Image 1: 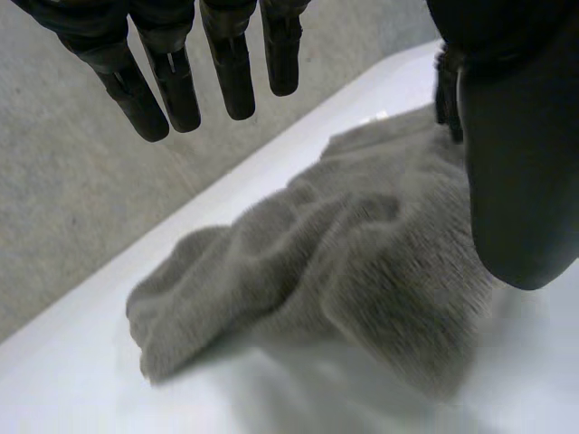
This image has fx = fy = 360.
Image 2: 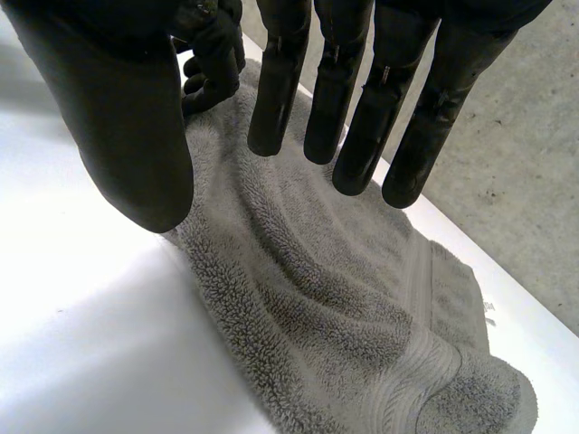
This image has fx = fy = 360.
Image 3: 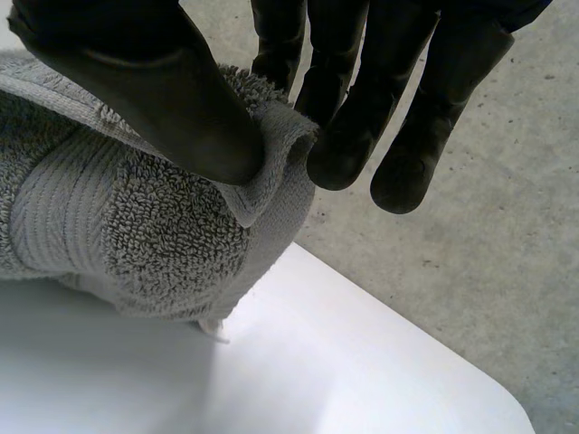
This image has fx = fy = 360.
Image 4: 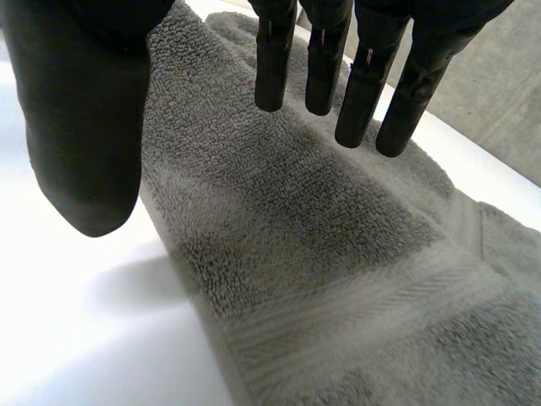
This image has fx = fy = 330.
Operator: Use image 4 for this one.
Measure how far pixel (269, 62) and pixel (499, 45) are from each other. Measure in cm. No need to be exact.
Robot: approximately 63 cm
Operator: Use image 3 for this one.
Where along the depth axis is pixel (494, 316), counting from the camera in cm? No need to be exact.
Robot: approximately 59 cm
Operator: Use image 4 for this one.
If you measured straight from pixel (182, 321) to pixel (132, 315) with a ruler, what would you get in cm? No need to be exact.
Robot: approximately 2 cm
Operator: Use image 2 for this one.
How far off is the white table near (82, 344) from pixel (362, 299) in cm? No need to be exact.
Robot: approximately 16 cm
